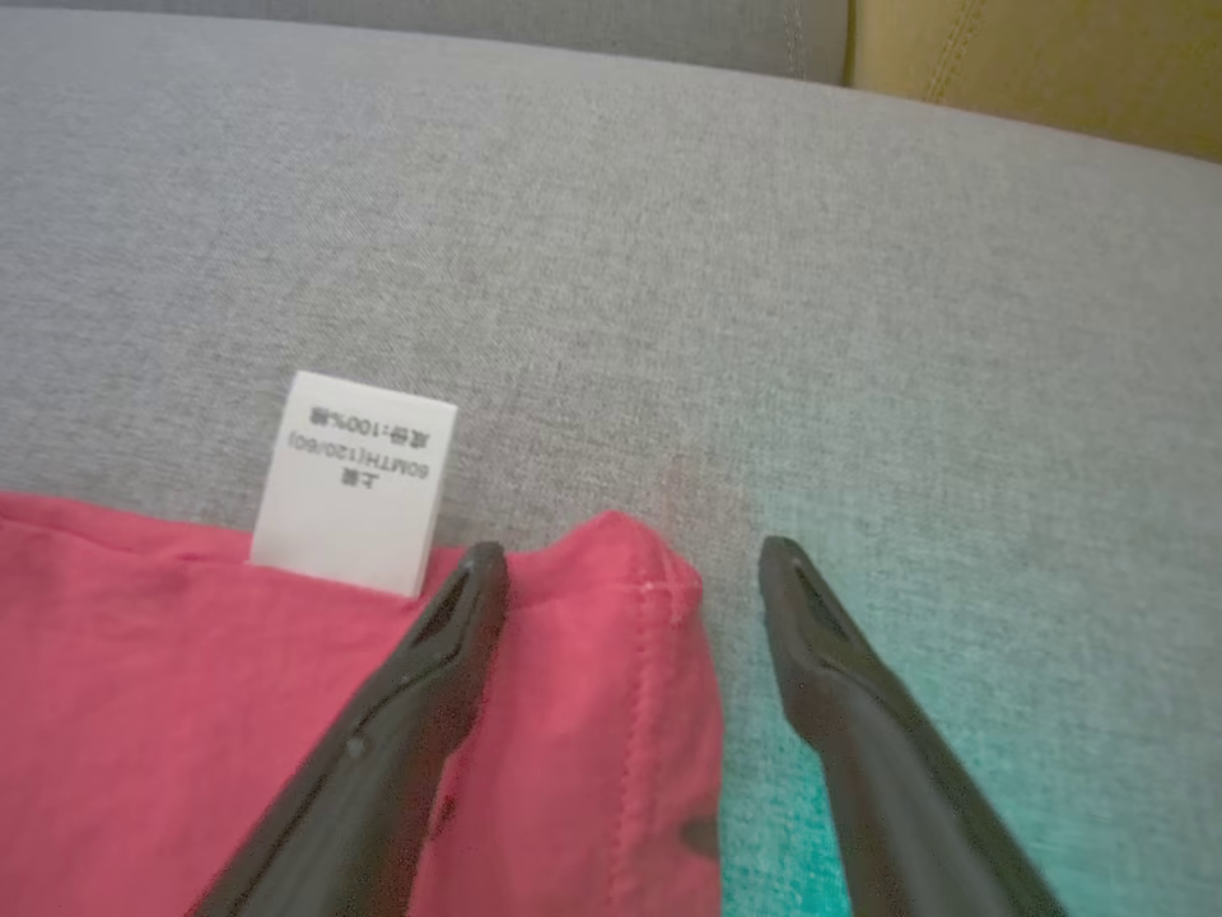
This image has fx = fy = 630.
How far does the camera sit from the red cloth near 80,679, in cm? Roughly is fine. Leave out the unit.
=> 9
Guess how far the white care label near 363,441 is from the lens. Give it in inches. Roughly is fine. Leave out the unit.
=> 4
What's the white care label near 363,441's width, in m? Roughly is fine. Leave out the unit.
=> 0.03
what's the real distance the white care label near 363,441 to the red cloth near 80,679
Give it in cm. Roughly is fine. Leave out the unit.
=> 6
